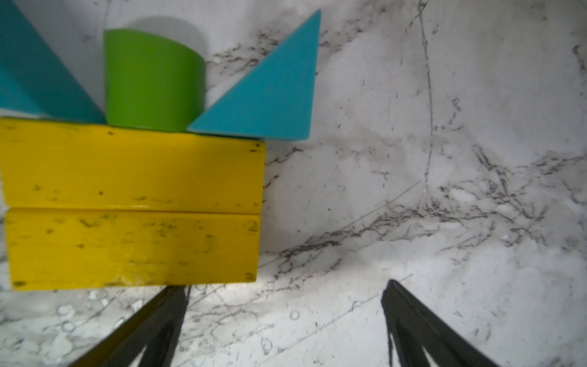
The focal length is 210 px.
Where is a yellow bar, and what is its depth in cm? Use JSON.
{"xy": [68, 166], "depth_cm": 7.2}
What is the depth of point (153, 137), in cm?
7.6
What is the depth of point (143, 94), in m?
0.07
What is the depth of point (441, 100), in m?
0.11
